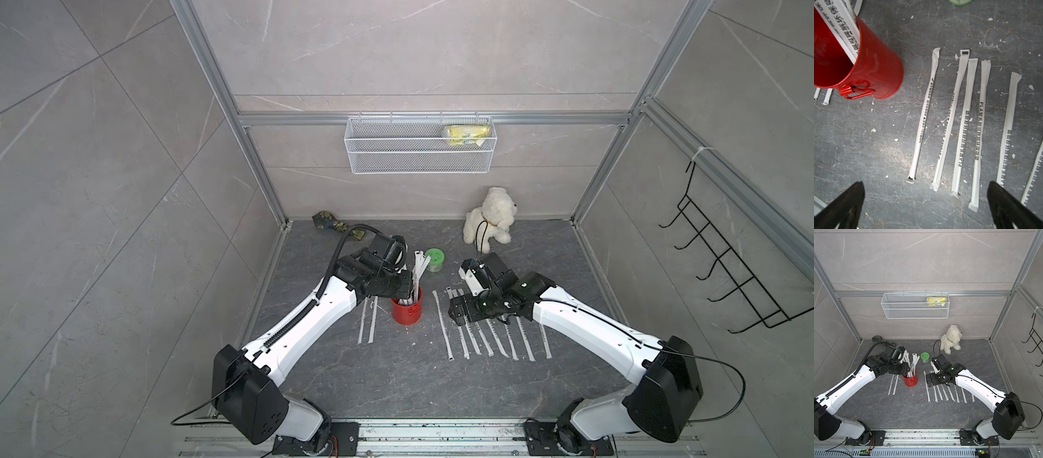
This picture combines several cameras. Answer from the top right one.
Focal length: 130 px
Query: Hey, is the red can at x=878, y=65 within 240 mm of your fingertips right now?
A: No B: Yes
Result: B
